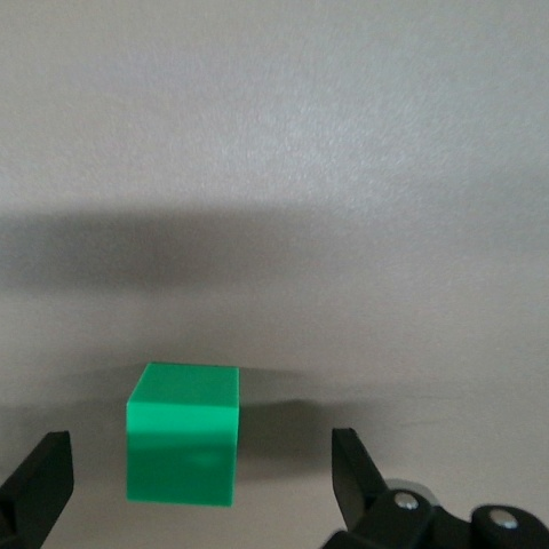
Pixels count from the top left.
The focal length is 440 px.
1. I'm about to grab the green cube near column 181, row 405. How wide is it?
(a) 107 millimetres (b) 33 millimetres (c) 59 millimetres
b
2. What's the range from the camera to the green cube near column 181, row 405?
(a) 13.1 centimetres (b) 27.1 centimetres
a
